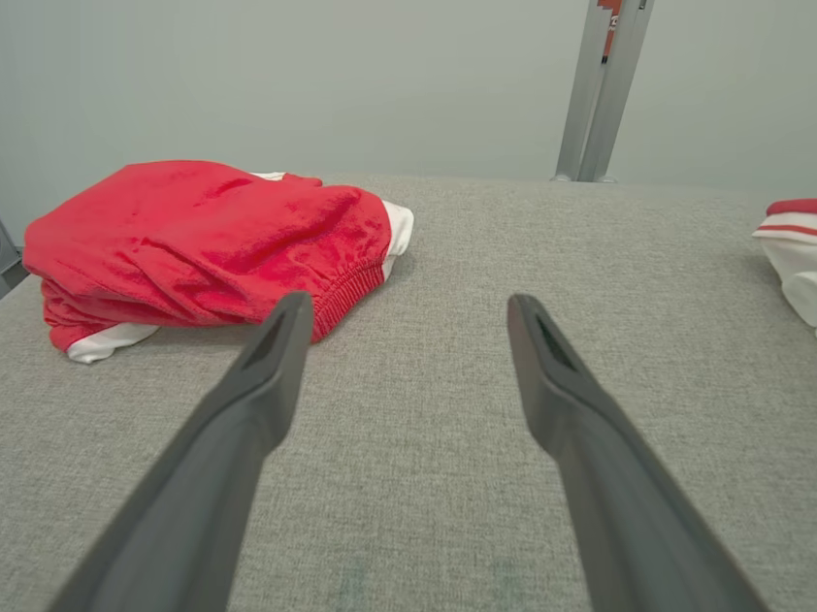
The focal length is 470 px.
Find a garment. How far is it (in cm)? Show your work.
Pixel: (189, 239)
Edges: (29, 271), (409, 235)
Size in pixels = sqrt((409 - 29)^2 + (271 - 235)^2) = 382 px
Real size ≈ 18.9 cm
Distance from the camera = focal length * real size / size in pixels = 470 * 18.9 / 382 = 23.3 cm
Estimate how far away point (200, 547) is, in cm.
6.1
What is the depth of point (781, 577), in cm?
15.1
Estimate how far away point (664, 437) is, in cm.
19.1
